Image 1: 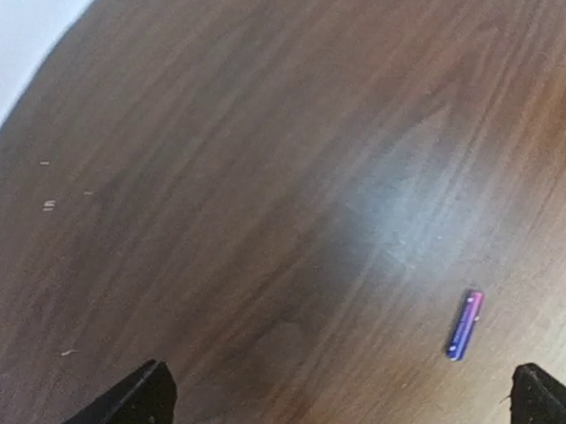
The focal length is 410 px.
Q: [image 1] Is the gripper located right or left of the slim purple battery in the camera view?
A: left
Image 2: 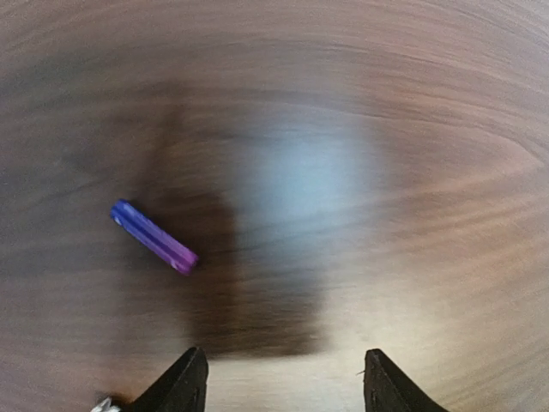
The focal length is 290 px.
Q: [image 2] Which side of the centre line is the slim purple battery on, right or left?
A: left
